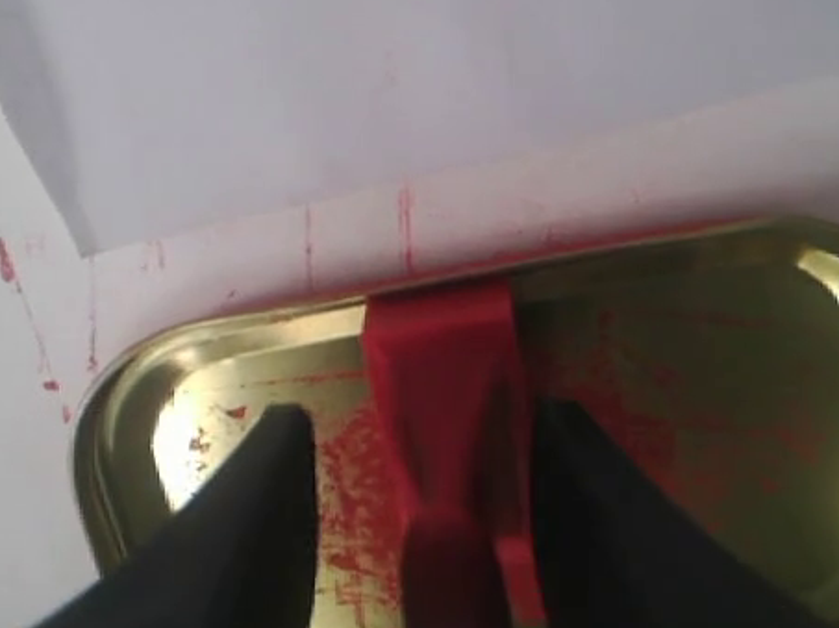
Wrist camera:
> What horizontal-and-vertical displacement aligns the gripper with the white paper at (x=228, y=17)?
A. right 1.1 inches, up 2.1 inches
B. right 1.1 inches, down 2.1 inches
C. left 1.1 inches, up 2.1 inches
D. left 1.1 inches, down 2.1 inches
C
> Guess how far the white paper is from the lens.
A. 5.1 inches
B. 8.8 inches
A
